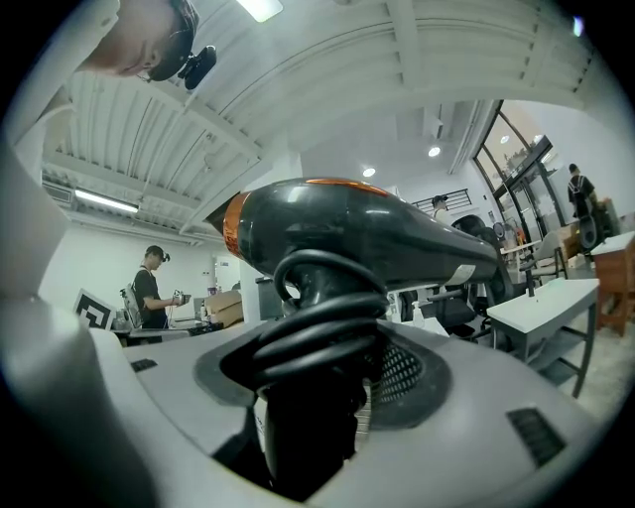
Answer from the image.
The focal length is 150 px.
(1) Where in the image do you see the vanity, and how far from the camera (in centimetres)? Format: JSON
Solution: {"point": null, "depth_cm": null}
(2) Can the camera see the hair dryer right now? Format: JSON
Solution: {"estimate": true}
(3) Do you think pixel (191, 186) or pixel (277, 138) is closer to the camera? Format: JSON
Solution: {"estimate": "pixel (277, 138)"}
